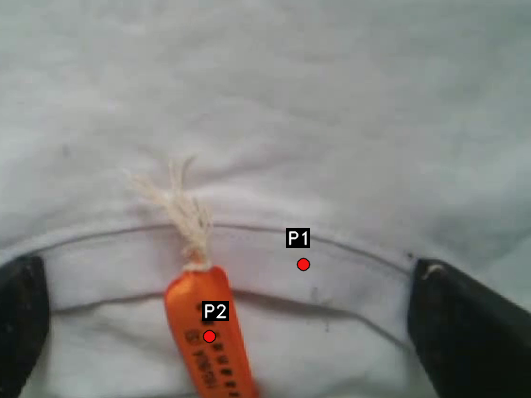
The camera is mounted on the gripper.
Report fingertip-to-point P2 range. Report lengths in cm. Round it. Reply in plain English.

Close to 2 cm.

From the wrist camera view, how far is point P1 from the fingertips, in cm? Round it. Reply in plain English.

Point P1 is 2 cm away.

